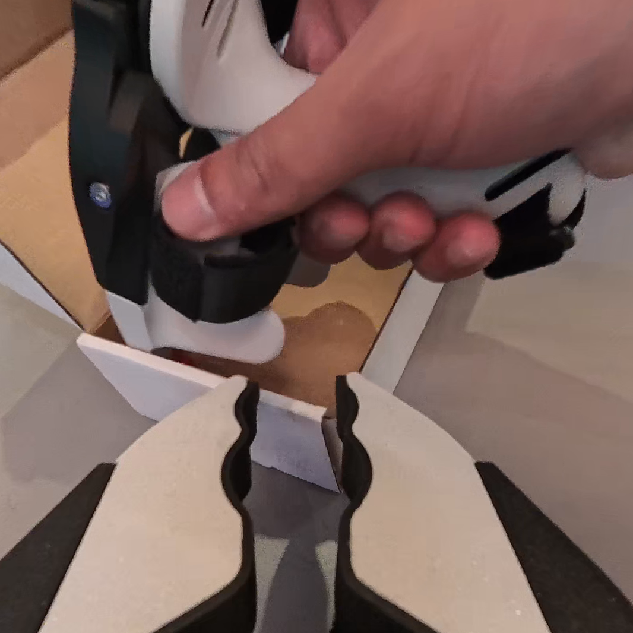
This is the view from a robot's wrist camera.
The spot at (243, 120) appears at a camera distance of 13cm.
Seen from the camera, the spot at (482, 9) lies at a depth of 9cm.
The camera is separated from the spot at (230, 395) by 11cm.
